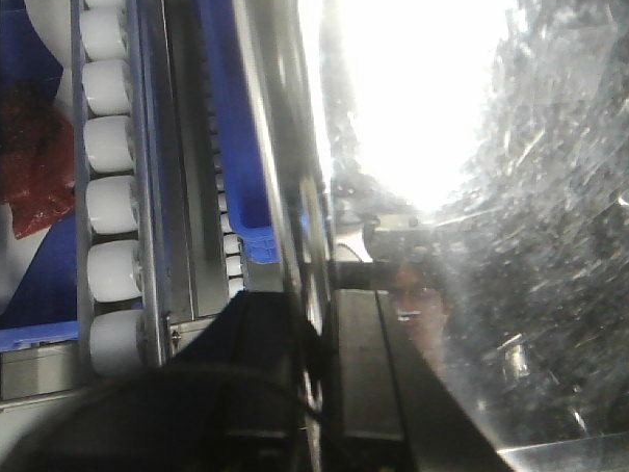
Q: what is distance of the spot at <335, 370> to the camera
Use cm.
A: It's about 8.6 centimetres away.
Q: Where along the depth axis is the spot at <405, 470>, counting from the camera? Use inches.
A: 2.7 inches from the camera.
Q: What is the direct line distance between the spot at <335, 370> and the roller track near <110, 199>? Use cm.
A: Approximately 20.0 centimetres.
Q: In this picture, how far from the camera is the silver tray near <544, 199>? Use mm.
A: It's roughly 134 millimetres from the lens.
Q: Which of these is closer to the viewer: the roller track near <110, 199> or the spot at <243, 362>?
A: The spot at <243, 362> is the nearer one.
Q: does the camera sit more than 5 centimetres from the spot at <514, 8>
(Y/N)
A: Y
